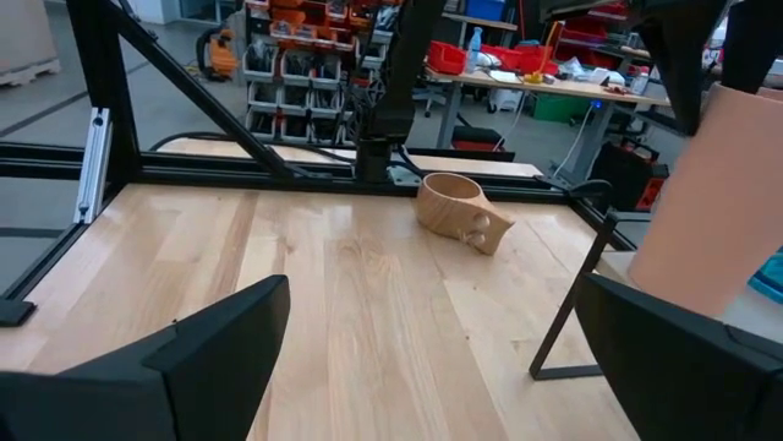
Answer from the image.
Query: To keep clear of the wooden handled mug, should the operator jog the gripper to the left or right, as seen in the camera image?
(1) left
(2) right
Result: 1
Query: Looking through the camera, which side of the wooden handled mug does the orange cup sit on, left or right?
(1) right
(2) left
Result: 1
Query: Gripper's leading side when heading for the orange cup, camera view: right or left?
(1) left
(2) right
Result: 2
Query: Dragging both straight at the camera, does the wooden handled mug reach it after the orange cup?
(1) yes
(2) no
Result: 1
